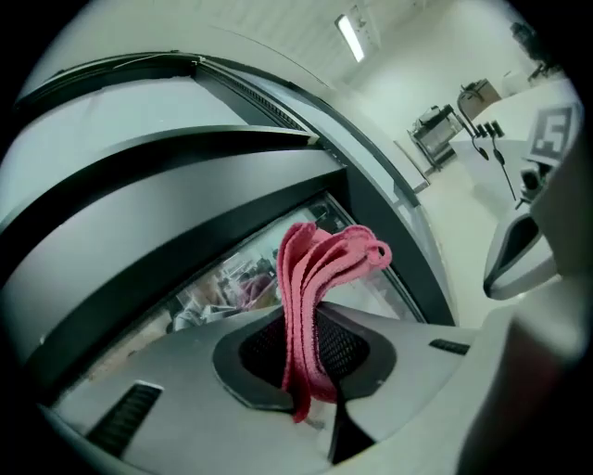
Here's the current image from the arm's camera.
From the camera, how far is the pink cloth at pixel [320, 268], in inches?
4.0
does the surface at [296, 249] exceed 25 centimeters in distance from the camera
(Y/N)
N
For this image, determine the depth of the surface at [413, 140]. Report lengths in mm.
1789
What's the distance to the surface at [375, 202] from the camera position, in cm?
29.5
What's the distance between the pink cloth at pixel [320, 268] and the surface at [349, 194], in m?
0.276
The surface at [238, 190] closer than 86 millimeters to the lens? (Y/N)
N
